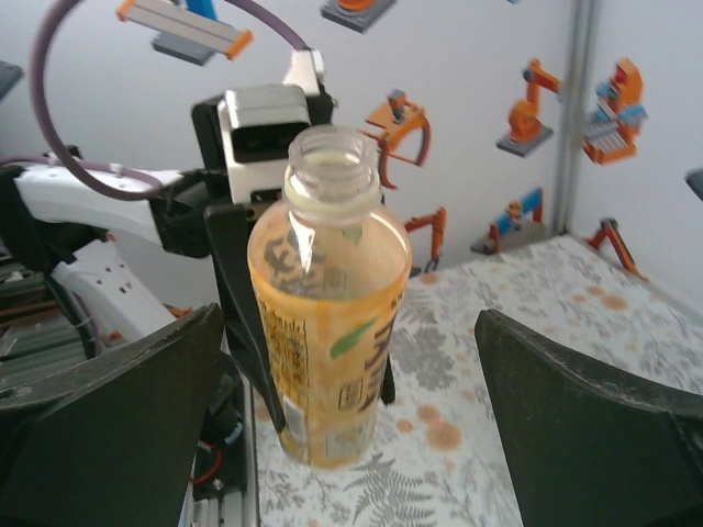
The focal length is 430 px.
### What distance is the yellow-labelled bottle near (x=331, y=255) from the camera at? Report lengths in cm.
14.2 centimetres.

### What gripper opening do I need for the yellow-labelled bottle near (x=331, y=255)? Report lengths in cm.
5.3 centimetres.

